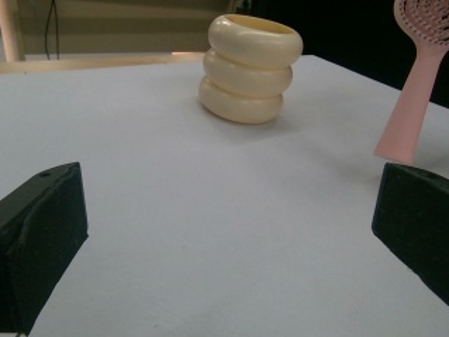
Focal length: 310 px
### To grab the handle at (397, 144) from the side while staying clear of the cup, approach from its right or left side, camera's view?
right

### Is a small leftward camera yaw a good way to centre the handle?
no

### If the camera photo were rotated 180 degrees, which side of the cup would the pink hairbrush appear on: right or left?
left

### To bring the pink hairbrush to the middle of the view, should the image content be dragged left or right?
left

